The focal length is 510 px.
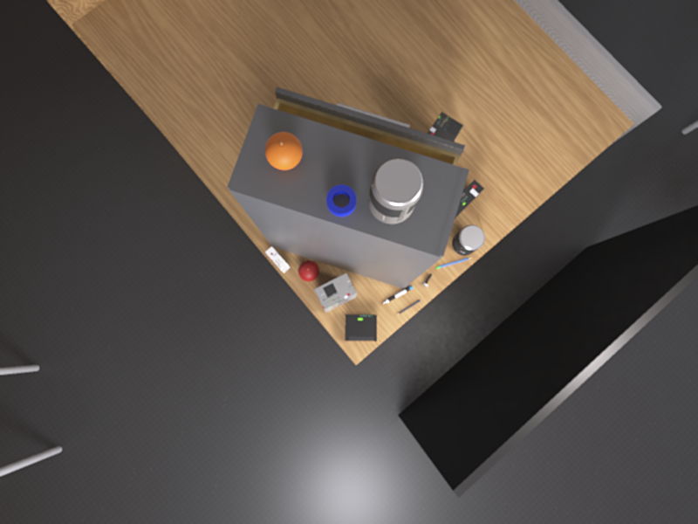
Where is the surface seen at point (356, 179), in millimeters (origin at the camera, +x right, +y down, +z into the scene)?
(14, -157, 977)

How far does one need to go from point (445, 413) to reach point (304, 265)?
73.9 centimetres

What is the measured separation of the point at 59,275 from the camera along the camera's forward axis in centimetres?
240.4

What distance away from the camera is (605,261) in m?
1.950

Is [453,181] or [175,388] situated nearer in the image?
[453,181]

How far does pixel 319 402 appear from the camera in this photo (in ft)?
7.657

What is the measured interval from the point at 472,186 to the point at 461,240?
0.577ft

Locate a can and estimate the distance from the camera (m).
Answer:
(468, 240), 1.468 m

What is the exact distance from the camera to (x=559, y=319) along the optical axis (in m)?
1.730

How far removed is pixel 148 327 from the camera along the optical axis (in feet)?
7.790

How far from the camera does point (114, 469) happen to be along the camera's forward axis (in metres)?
2.279

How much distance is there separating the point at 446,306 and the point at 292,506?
1129 mm

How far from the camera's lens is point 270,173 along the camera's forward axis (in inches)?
38.45

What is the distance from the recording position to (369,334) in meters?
1.497

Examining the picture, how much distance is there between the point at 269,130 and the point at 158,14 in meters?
1.003

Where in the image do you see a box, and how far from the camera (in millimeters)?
[361, 327], 1500 millimeters

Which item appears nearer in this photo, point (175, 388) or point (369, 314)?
point (369, 314)

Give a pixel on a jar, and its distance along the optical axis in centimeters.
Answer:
(394,190), 84.0 centimeters

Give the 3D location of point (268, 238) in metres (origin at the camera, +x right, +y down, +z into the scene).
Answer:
(-0.225, -0.065, 1.432)

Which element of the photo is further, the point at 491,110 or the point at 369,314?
the point at 491,110
